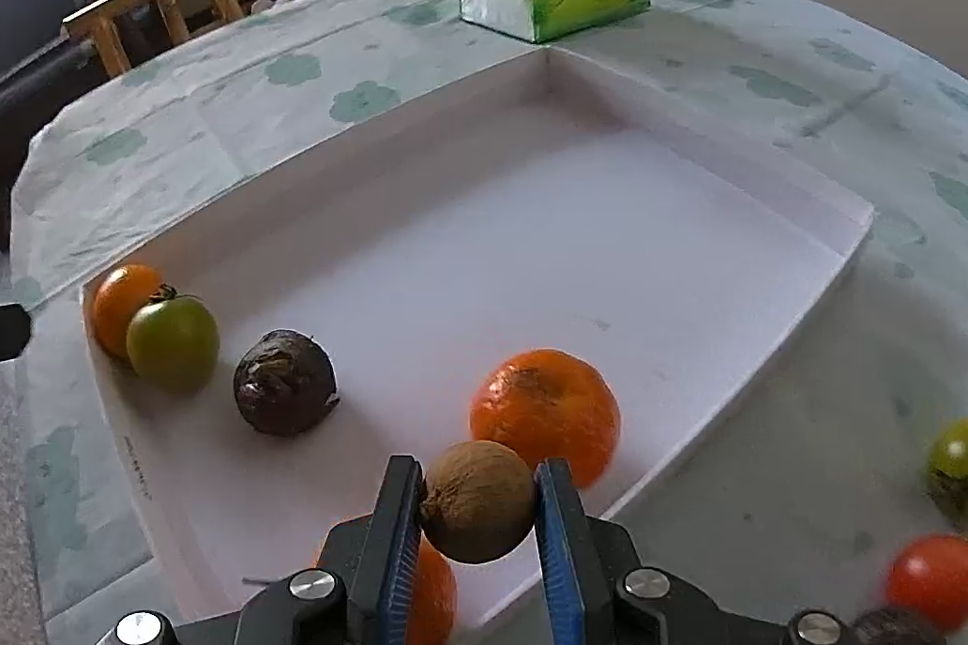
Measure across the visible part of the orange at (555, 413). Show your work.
Real size ~ 4.0 cm
Edge pixels: (487, 379), (617, 444)
Apparent size = sqrt((617 - 487)**2 + (444 - 379)**2) = 145 px
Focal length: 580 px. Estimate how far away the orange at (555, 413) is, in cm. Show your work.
Depth = focal length * real size / apparent size = 580 * 4.0 / 145 = 16.0 cm
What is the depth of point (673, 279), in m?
0.220
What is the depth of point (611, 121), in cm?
29.8
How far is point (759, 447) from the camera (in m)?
0.173
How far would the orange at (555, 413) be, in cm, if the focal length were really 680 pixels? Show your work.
Depth = focal length * real size / apparent size = 680 * 4.0 / 145 = 18.8 cm
